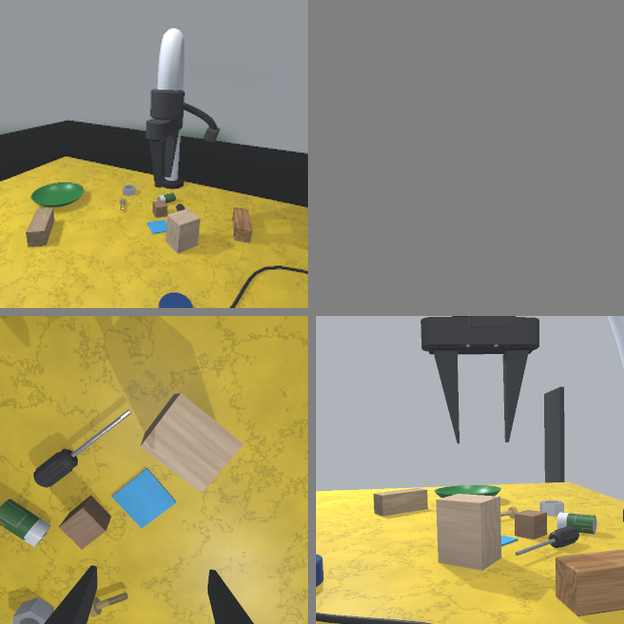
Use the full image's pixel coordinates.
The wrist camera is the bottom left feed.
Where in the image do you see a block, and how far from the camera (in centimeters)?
[189,442], 17.4 centimeters

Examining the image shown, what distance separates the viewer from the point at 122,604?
302 millimetres

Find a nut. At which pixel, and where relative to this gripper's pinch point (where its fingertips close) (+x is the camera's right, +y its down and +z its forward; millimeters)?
[33,610], offset (-137, 102, 149)

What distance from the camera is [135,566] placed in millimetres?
286

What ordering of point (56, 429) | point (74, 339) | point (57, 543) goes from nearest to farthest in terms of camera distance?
point (74, 339), point (56, 429), point (57, 543)

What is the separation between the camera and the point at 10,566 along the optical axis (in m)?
0.288

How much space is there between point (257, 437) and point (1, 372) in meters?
0.249

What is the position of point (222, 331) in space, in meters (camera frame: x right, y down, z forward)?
(0.060, -0.121, 0.218)

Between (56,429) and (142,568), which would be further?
(142,568)

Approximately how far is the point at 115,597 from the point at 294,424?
0.870ft

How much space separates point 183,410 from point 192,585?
21.6 centimetres

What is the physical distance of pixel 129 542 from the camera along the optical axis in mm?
278

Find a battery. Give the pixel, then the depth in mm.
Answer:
(21, 522), 246 mm

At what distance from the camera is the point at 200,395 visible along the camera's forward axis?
0.764 ft

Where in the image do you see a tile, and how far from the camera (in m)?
[144, 498], 0.260 m

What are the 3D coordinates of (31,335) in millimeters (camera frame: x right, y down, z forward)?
(-108, -119, 220)

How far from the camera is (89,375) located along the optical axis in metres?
0.229

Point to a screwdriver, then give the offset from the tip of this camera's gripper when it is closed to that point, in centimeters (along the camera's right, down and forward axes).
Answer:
(68, 459), offset (-7.9, -6.8, 9.7)

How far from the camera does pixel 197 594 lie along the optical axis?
296 mm

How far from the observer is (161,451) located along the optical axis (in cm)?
17.6

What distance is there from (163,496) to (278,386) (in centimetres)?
15.0

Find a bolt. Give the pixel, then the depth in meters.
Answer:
(106, 603), 0.286 meters
